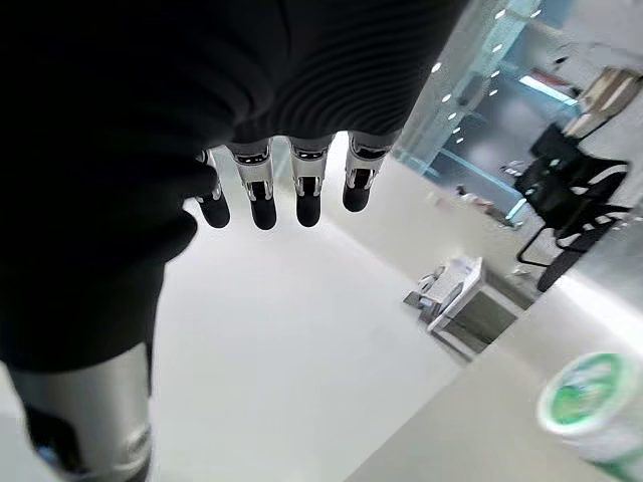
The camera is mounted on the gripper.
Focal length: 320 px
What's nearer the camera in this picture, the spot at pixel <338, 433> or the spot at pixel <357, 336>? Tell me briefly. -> The spot at pixel <338, 433> is nearer the lens.
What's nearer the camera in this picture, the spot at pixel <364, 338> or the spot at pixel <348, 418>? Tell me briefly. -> The spot at pixel <348, 418> is nearer the lens.
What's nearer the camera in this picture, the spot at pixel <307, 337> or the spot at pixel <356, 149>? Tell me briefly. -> The spot at pixel <356, 149> is nearer the lens.
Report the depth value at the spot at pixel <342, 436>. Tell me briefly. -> Looks like 35.6 in.
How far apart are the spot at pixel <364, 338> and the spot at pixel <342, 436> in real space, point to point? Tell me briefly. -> approx 17.2 in
